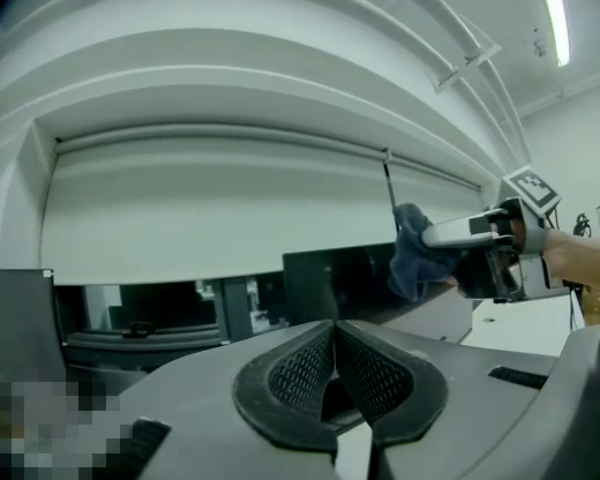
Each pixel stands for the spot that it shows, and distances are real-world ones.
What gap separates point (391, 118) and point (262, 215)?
80.9 centimetres

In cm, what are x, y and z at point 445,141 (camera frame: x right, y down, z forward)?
(108.9, -77.0, 93.8)

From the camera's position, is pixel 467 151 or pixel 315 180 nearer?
pixel 315 180

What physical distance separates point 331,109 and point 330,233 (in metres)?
0.54

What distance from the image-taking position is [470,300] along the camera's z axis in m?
0.41

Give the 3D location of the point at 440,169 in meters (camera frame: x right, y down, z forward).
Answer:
(1.134, -0.594, 1.090)

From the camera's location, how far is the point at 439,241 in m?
0.15

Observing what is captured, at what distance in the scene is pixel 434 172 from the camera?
1064 mm

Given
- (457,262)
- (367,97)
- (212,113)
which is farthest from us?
(367,97)

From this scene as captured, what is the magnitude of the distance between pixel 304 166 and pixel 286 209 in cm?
22.7

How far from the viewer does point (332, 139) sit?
79.6cm

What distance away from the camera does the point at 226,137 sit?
670 mm

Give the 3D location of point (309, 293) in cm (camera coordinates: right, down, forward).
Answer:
(1.3, 7.7, 24.5)

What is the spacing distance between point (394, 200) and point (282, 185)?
0.65 m

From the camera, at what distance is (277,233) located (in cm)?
68.2

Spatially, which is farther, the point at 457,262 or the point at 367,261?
the point at 367,261

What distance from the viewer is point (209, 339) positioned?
0.60 meters

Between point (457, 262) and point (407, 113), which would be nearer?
point (457, 262)

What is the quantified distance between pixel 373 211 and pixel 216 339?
3.008 ft

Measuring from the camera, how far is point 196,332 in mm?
631

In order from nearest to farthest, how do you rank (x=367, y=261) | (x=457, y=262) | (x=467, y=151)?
(x=457, y=262) → (x=367, y=261) → (x=467, y=151)

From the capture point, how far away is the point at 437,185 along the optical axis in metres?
1.10

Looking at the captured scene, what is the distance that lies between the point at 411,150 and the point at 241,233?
1.09m
